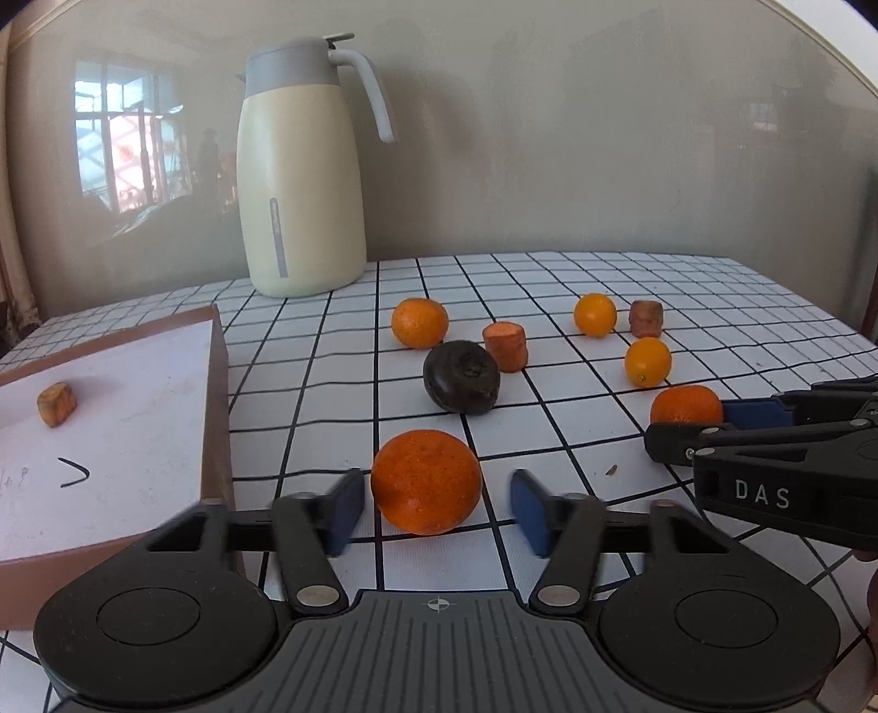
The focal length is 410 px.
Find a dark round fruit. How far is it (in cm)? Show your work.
Position in the image: (462, 376)
Endpoints: (422, 377), (500, 377)
Span in the image = 500 − 422 = 78 px
Real span ≈ 4.2 cm
Distance from the camera = focal length × real span ÷ span in the image = 410 × 4.2 ÷ 78 = 22.1 cm
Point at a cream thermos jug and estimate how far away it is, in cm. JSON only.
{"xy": [299, 187], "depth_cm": 34.0}
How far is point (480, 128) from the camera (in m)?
0.45
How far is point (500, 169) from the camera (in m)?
0.48
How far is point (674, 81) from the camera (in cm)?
41.5
